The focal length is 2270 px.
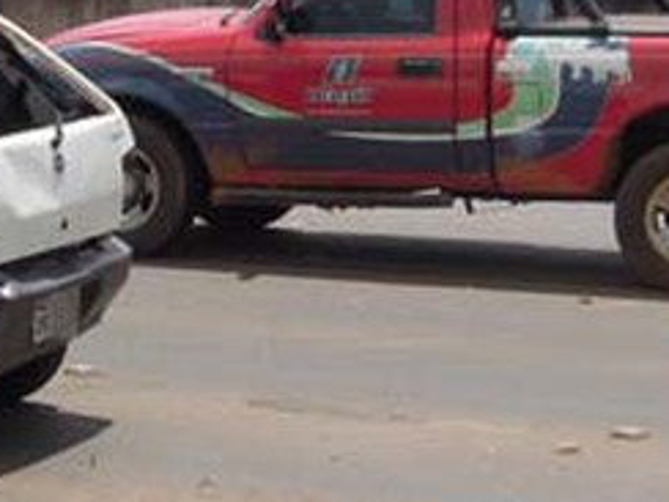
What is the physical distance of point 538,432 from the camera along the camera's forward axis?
8.00 meters

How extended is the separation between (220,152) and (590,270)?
6.68 feet

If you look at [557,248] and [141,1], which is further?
[141,1]

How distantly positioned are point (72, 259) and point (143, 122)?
14.4ft

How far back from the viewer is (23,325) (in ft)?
23.3

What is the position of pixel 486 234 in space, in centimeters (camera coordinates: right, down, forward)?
(89, -10, 1339)

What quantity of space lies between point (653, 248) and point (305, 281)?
68.2 inches

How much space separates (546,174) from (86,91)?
3777mm

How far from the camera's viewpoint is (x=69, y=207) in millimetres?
7574

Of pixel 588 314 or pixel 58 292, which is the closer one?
pixel 58 292

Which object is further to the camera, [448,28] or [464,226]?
[464,226]

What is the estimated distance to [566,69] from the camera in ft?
36.7

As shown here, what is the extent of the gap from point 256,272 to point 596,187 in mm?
1797

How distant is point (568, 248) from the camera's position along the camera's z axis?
12.8 metres

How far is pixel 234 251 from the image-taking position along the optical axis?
12537mm

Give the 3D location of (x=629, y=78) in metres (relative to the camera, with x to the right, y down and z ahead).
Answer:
(1.42, -0.84, 11.08)

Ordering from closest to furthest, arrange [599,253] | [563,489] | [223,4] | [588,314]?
[563,489] → [588,314] → [599,253] → [223,4]

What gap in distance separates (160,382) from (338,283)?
2.79 metres

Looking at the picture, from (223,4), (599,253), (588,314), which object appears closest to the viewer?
(588,314)

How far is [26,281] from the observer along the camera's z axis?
7.21m

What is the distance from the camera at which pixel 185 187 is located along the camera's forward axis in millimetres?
11956

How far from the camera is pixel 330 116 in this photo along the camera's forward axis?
11.7 metres

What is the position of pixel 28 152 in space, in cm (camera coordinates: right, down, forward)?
(-99, -32, 733)
